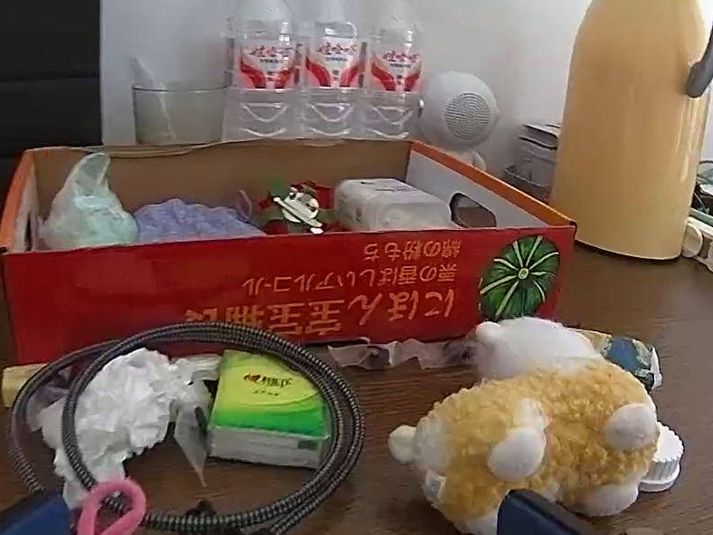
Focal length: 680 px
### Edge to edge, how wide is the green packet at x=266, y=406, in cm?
approx. 5.0 cm

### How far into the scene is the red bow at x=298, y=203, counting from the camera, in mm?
approx. 497 mm

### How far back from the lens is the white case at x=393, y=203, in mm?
approx. 481 mm

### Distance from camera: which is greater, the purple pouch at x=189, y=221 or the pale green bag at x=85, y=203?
the purple pouch

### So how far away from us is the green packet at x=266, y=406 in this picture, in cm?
approx. 28.3 cm

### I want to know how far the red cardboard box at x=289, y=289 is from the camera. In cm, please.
approx. 33.8 cm

